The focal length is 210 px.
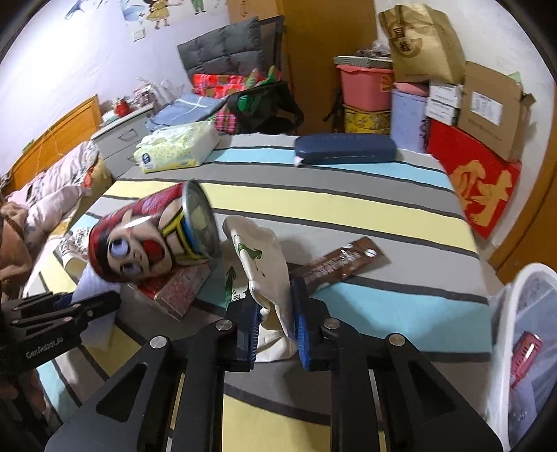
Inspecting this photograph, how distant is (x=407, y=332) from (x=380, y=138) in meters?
0.26

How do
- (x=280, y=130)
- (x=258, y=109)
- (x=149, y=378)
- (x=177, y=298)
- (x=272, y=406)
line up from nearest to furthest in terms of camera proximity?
1. (x=149, y=378)
2. (x=272, y=406)
3. (x=177, y=298)
4. (x=258, y=109)
5. (x=280, y=130)

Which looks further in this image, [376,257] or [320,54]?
[320,54]

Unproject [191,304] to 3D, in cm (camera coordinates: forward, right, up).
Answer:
(15.3, -6.4, -5.7)

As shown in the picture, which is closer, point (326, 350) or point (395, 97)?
point (326, 350)

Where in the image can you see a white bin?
[522,333]

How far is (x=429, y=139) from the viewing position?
23.87 inches

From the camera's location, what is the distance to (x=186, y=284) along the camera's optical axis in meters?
0.15

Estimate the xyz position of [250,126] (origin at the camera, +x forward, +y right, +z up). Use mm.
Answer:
(605, -71, 326)

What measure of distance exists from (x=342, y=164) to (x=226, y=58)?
2.255 ft

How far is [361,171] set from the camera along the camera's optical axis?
0.25 metres

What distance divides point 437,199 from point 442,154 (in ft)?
2.07

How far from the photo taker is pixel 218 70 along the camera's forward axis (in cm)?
63.8

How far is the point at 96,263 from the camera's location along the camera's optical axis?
0.332 ft

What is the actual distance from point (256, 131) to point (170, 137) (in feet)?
1.35

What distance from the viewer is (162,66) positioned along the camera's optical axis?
95.0 cm

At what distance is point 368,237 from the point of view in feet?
0.57

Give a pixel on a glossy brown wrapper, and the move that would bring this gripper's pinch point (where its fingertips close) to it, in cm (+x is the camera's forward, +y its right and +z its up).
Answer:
[342, 259], offset (2.3, 5.0, 1.5)

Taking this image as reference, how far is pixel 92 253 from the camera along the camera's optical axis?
100 mm

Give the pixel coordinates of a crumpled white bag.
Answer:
[260,259]
